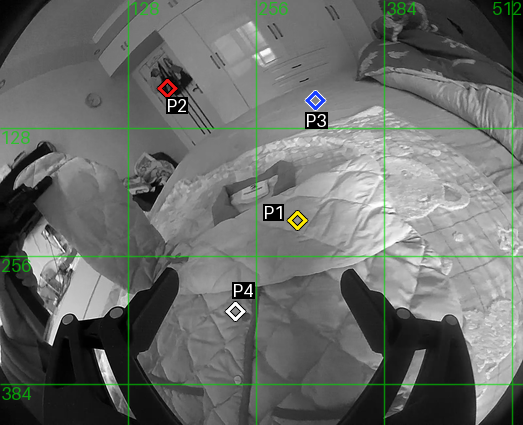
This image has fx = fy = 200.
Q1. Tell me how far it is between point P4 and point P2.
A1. The segment joining point P4 and point P2 has a length of 3.339m.

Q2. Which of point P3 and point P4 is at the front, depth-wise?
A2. Of point P3 and point P4, the shallower in depth is point P4.

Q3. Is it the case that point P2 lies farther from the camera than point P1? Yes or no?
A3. Yes

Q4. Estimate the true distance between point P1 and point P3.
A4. Measured point to point, point P1 and point P3 are 0.923m apart.

